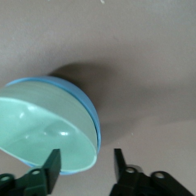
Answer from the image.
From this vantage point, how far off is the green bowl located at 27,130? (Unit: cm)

22.0 centimeters, roughly.

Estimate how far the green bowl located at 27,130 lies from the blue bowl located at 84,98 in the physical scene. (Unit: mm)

Close to 108 millimeters.

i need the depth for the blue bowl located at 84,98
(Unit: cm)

About 17.1 centimeters.

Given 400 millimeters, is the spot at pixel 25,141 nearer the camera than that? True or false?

true

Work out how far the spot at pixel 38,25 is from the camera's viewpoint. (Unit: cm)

About 18.5 centimeters.

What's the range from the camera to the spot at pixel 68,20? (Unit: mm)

Estimated at 177 millimeters.

